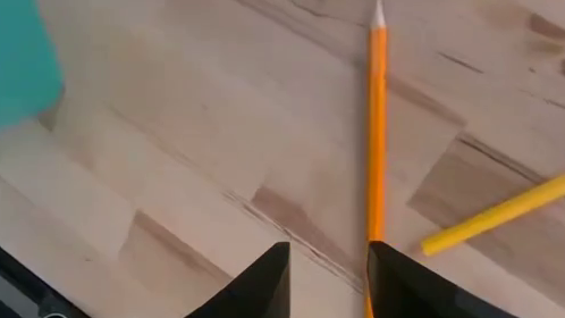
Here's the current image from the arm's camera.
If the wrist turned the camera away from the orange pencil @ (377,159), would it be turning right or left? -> Left
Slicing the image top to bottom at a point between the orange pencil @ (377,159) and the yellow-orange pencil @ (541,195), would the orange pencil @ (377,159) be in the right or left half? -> Left
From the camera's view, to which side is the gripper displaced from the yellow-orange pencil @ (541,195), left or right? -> Left
